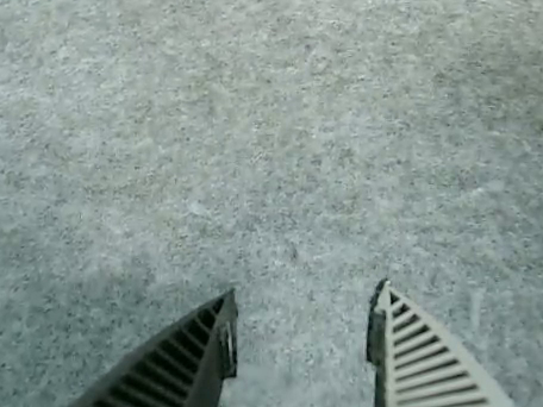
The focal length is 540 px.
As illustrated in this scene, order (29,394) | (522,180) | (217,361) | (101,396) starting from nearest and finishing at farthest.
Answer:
(101,396), (217,361), (29,394), (522,180)

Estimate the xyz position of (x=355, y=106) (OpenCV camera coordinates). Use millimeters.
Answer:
(37, -43, 240)

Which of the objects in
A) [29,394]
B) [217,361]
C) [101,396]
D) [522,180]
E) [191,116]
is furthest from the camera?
[191,116]

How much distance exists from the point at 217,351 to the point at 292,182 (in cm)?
11.3

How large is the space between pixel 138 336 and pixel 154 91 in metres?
0.119

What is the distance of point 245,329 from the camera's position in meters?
0.187

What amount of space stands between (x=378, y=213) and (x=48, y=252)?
0.426ft

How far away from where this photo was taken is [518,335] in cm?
18.2

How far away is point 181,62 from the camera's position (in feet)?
0.861

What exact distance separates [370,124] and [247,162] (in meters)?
0.056

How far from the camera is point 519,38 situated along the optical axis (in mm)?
256

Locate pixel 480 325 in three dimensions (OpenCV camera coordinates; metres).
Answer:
(0.072, 0.042, 0.184)

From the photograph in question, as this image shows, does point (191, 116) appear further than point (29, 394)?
Yes

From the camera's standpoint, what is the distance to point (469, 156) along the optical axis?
0.222m

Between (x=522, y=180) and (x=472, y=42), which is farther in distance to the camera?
(x=472, y=42)

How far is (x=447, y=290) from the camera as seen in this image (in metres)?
0.191

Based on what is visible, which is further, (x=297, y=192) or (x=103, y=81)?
(x=103, y=81)

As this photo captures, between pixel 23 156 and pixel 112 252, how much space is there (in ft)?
0.223

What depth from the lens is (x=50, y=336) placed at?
0.191 m

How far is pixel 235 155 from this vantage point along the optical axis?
0.753 ft

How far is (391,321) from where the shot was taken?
0.369 ft

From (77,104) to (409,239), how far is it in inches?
6.35

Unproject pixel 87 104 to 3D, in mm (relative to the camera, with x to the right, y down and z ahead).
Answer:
(-85, -46, 251)
